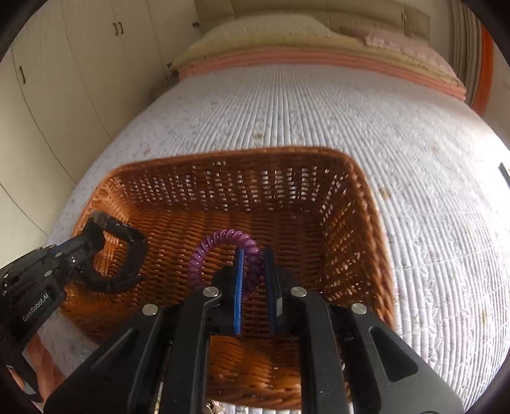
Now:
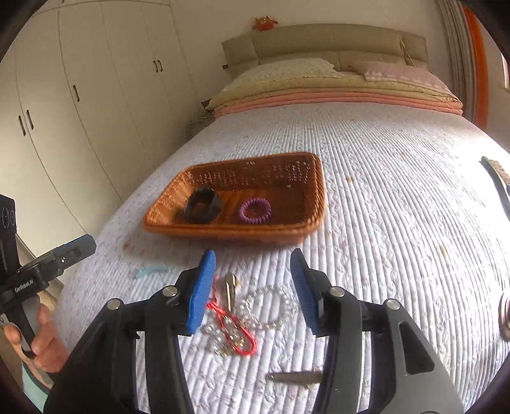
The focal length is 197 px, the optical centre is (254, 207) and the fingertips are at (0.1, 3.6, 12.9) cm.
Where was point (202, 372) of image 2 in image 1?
out of view
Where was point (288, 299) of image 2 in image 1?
out of view
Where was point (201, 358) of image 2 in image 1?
out of view
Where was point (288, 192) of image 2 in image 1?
[292, 223]
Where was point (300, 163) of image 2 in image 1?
[317, 170]
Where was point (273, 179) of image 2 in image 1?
[263, 195]
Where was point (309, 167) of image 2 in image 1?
[337, 180]
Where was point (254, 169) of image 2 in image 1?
[225, 174]
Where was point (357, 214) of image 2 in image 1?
[405, 271]
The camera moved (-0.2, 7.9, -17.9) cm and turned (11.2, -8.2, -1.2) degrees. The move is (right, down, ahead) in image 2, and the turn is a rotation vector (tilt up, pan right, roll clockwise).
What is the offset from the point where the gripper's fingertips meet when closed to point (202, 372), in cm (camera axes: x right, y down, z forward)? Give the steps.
In image 1: out of view, so can't triangulate
Depth ≈ 15.5 cm
Right of the camera ≈ -5.8 cm
Down from the camera ≈ 18.3 cm
Offset = (right, down, depth) - fingertips = (-5.8, 18.3, 15.5) - (0.1, 3.6, 12.9) = (-5.9, 14.7, 2.6) cm
Between the fingers? no
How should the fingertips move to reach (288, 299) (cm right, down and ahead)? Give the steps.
In image 1: out of view, so can't triangulate
Depth ≈ 21.0 cm
Right of the camera ≈ 4.0 cm
Down from the camera ≈ 10.8 cm
Offset = (right, down, depth) - fingertips = (4.0, 10.8, 21.0) - (0.1, 3.6, 12.9) = (3.9, 7.2, 8.1) cm
Between the fingers? no
